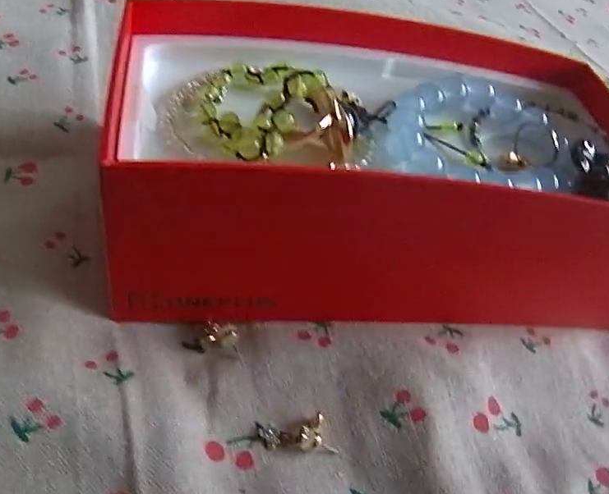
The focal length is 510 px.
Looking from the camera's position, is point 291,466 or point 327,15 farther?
point 327,15

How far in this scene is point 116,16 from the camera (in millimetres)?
260

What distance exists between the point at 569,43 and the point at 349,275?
0.300m

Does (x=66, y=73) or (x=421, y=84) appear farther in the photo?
(x=66, y=73)

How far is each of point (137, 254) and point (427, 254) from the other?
76 mm

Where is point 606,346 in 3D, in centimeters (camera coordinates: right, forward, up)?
(11.0, 19.8, -3.1)

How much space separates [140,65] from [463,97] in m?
0.110

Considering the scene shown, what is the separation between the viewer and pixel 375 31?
0.211m

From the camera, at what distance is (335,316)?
7.04 inches

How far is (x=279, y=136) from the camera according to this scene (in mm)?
158

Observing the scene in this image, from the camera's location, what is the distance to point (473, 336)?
18.8 cm

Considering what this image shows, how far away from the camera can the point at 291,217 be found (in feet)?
0.480

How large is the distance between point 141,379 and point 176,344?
16mm

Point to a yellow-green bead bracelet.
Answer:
(229, 98)

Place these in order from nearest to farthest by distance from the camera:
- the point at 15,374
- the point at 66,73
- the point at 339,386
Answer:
the point at 15,374 < the point at 339,386 < the point at 66,73

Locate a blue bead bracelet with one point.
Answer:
(442, 132)

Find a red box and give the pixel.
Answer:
[394, 267]

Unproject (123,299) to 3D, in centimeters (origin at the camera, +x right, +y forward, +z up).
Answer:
(-4.9, 15.9, -1.3)

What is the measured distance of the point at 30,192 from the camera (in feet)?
0.608

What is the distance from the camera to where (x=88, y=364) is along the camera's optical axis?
0.492ft
